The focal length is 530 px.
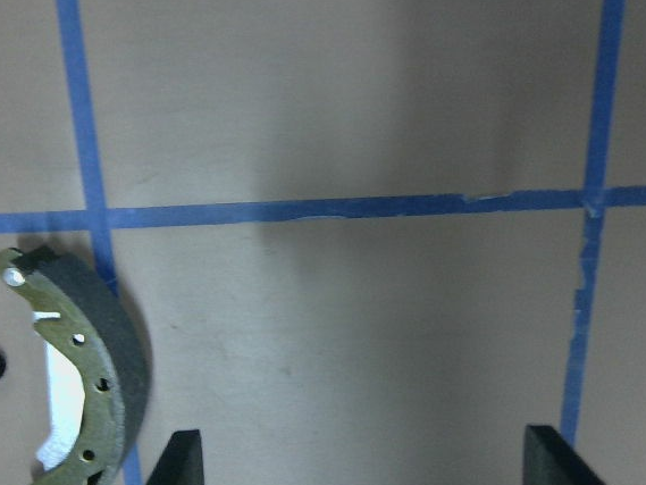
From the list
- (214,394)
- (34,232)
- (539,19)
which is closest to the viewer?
(539,19)

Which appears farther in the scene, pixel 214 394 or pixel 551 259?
pixel 214 394

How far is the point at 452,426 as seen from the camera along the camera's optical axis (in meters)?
0.303

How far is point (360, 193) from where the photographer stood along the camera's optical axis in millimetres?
264

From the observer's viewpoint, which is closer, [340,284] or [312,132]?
[312,132]

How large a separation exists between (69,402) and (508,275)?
0.794ft

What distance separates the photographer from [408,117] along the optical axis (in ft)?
0.829

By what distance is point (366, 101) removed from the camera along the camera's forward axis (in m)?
0.251

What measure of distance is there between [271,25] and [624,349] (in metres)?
0.250

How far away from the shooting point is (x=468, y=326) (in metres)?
0.284

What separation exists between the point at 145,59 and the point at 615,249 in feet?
0.819

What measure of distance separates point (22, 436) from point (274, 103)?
0.788 feet

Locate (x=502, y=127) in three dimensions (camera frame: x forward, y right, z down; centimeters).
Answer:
(25.4, 8.6, -5.5)

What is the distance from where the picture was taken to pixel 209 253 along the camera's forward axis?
272mm

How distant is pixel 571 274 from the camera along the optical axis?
0.277 metres

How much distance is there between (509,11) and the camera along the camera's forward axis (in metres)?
0.239

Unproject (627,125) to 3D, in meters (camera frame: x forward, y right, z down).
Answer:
(0.254, 0.146, -0.056)

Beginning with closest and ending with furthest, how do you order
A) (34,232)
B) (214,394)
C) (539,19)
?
1. (539,19)
2. (34,232)
3. (214,394)

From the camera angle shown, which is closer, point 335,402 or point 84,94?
point 84,94

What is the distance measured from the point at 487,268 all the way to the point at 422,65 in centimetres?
10.7

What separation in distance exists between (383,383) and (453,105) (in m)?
0.152

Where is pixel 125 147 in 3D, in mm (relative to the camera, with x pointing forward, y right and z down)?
(256, -95, -46)

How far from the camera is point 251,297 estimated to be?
0.917ft
